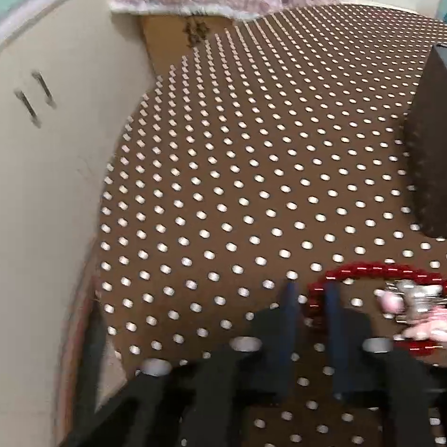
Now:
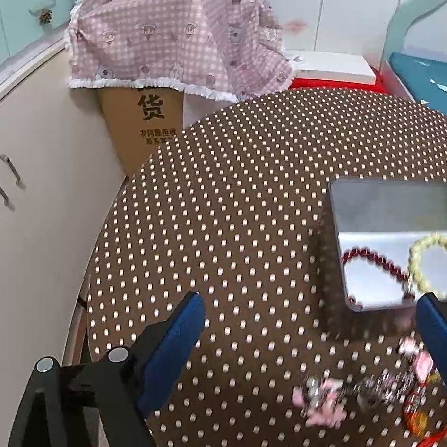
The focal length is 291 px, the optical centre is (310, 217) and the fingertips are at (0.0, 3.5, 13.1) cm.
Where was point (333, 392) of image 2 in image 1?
[432, 298]
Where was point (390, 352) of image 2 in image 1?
out of view
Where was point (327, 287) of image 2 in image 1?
[419, 173]
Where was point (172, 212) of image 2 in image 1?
[219, 96]
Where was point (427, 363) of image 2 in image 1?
out of view
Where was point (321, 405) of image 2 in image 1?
[427, 310]
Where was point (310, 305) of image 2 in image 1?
[398, 189]
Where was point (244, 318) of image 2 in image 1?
[315, 192]
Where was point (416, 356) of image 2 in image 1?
out of view
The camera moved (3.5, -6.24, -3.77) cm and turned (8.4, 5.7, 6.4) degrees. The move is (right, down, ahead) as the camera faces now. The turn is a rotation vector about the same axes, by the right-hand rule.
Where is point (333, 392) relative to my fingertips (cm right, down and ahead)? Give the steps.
In image 1: (432, 298)
Lens distortion: noticeable, but triangulation still works here
With the camera's turn undone = (432, 298) rotated by (-8.4, -5.7, -6.4) degrees = (415, 329)
Disparity in x = 415 - 333 = 82 px
Pixels from centre = 415 - 310 = 105 px
Depth = (focal length * move right - pixels from centre * move ahead) / disparity = (291 * 3.5 - 105 * (-3.77)) / 82 = (1018.5 - (-395.85)) / 82 = 1414.35 / 82 = 17.2 cm
Right of the camera: about 1.5 cm
Down from the camera: about 11.9 cm
Offset = (right, down, depth) - fingertips = (1.5, 11.9, 17.2) - (0.0, 3.5, 13.1) = (1.5, 8.4, 4.1) cm
Between the fingers? no
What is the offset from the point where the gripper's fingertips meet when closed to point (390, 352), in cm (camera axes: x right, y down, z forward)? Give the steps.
In image 1: out of view, so can't triangulate
Depth: about 19.2 cm
Right of the camera: about 5.8 cm
Down from the camera: about 9.9 cm
Offset = (right, down, depth) - fingertips = (5.8, 9.9, 19.2) - (0.0, 3.5, 13.1) = (5.8, 6.4, 6.1) cm
Between the fingers? no
